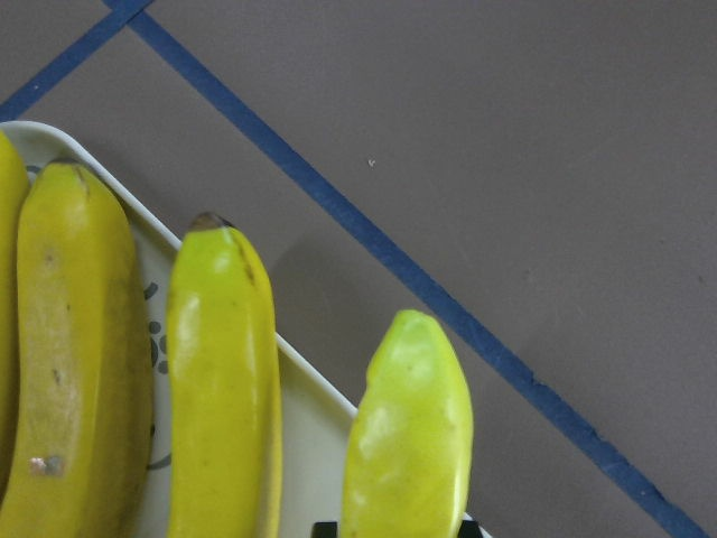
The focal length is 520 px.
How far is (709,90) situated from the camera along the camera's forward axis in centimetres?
22.7

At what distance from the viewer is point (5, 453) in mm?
169

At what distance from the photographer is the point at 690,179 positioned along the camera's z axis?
0.720ft

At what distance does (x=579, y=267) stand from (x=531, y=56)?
9.5 centimetres

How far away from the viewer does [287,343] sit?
8.07 inches

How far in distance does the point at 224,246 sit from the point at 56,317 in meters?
0.06

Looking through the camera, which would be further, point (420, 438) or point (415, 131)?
point (415, 131)

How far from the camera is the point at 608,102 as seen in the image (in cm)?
22.6

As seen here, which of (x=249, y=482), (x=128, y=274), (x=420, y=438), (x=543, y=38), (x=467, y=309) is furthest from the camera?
(x=543, y=38)

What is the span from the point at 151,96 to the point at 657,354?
0.768 feet

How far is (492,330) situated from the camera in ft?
0.68

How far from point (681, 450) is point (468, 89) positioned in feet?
0.55

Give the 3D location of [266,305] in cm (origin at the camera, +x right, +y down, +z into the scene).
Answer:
(-2.9, 1.1, 16.5)

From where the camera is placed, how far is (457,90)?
0.741ft

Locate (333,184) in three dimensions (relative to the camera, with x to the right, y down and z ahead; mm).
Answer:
(-11, -37, 217)

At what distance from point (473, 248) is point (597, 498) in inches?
4.16

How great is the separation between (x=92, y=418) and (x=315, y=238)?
102mm

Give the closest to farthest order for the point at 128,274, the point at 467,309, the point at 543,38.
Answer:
the point at 128,274, the point at 467,309, the point at 543,38

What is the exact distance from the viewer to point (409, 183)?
0.22 m

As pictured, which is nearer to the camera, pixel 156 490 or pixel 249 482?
pixel 249 482

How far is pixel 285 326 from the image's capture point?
0.677ft

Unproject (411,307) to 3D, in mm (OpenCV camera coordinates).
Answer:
(21, 14, 208)
